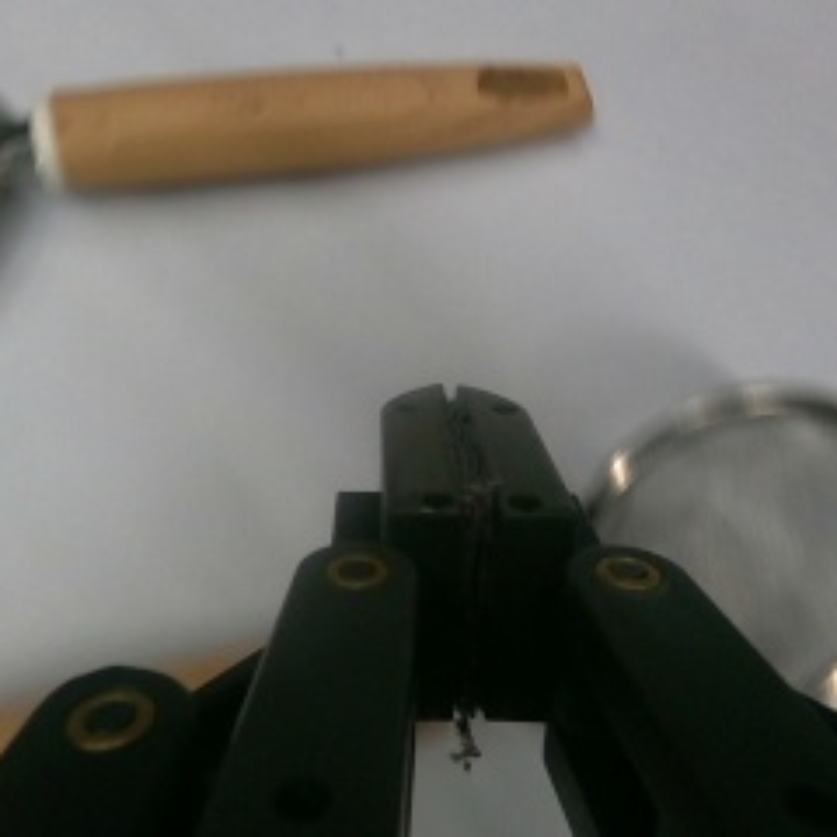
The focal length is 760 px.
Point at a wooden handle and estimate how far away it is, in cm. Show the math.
Pixel: (252, 127)
Edges: (37, 146), (586, 98)
Size in pixels = √((586 − 37)² + (146 − 98)²) = 551 px
True size ≈ 12.0 cm
Distance from the camera = focal length × true size / size in pixels = 760 × 12.0 / 551 = 16.6 cm
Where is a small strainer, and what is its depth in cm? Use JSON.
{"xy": [775, 521], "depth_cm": 16.4}
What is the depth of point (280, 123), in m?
0.157
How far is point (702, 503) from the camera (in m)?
0.163
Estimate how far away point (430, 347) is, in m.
0.166
